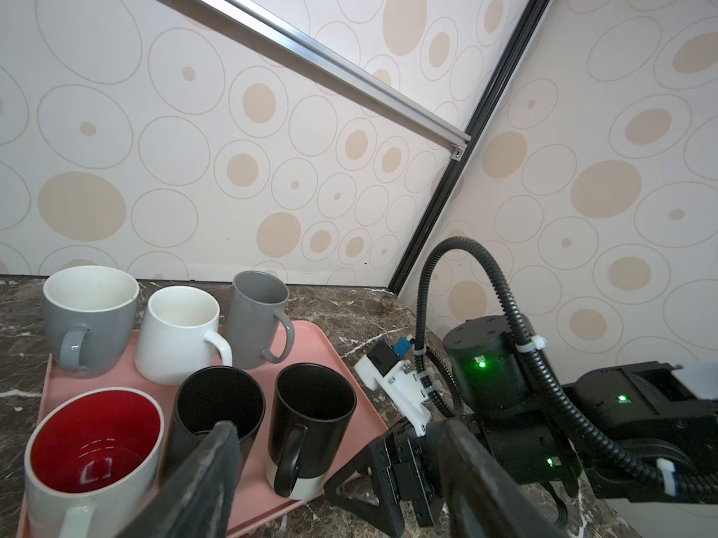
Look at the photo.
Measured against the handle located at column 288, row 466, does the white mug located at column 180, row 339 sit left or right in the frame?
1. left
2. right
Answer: 1.
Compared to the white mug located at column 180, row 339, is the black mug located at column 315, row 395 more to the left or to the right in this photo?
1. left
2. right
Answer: 2.
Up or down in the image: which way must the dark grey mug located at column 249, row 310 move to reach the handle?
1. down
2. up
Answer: 1.
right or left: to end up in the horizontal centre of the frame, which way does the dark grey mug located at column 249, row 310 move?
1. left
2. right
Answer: 2.
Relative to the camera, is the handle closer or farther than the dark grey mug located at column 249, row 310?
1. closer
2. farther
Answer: 1.
